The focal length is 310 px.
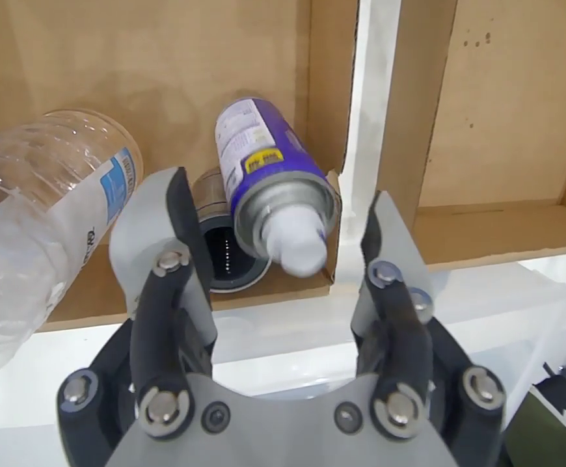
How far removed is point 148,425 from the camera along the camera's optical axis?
61 mm

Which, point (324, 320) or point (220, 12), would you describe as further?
point (324, 320)

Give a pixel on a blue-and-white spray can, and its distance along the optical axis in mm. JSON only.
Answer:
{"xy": [269, 172], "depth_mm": 115}

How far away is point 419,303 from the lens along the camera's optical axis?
90 mm

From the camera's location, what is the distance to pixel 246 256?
0.589 feet

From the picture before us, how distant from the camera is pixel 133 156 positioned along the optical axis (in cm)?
18.1

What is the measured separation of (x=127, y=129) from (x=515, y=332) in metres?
0.334

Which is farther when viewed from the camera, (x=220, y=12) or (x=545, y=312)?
(x=545, y=312)

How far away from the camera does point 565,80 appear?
224mm

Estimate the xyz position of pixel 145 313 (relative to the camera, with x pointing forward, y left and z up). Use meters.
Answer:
(0.084, 0.036, -0.021)

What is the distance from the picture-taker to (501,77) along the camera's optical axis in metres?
0.215

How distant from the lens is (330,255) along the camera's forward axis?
197 mm

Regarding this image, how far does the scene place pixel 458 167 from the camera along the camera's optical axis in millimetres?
249

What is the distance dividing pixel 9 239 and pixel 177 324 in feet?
0.183

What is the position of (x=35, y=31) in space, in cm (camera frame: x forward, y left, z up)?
(15.6, 13.8, 11.1)

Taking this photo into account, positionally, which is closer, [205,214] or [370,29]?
[205,214]

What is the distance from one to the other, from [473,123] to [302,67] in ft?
0.481

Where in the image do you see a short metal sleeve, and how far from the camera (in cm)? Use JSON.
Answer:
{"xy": [223, 248], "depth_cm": 17.3}

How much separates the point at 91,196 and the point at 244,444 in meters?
0.110
